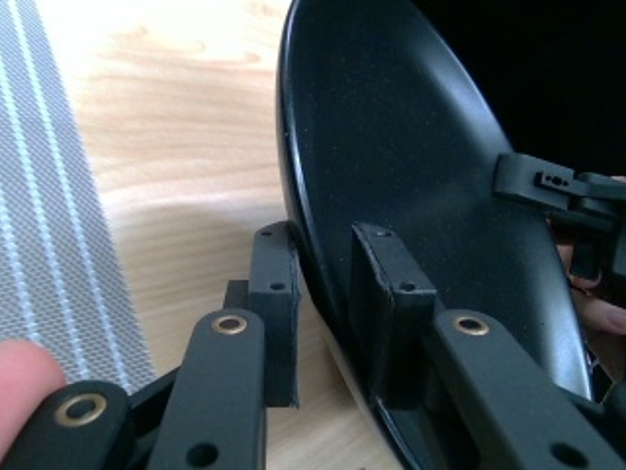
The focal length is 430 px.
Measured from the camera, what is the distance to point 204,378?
0.195 ft

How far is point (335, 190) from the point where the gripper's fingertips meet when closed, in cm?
5.5

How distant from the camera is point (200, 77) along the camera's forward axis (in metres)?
0.266

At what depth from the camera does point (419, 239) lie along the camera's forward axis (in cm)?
19.1

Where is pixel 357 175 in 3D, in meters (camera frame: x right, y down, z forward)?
(0.018, -0.024, 0.176)

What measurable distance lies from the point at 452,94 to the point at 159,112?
0.544ft

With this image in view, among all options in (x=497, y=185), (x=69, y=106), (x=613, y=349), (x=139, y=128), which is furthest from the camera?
(x=613, y=349)

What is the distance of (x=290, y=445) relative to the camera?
0.197m

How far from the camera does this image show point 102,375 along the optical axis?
0.154 metres

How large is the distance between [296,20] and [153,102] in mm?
112

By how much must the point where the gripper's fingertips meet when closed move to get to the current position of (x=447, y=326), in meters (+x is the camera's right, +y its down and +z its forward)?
(0.020, 0.008, -0.041)

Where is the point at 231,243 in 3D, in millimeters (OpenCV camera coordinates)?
(-44, 5, 225)

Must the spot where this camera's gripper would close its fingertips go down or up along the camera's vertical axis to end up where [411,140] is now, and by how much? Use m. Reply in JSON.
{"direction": "up", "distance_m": 0.054}

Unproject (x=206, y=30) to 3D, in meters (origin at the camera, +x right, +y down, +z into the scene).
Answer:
(-0.075, -0.143, 0.292)

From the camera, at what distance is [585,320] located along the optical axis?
258 mm

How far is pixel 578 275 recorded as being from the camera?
25.9cm

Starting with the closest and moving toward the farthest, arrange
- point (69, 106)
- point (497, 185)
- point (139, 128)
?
1. point (69, 106)
2. point (139, 128)
3. point (497, 185)

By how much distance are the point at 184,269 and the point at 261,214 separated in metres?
0.066

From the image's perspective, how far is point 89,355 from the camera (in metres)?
0.154

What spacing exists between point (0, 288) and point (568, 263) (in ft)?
0.970

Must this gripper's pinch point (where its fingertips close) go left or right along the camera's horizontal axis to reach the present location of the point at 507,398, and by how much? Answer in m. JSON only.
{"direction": "right", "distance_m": 0.023}

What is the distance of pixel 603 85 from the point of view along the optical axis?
1.036m

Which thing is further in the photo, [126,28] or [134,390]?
[126,28]

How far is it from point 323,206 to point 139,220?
0.095 m

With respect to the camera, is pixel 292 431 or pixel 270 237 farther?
pixel 292 431

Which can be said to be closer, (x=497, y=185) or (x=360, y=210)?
(x=360, y=210)
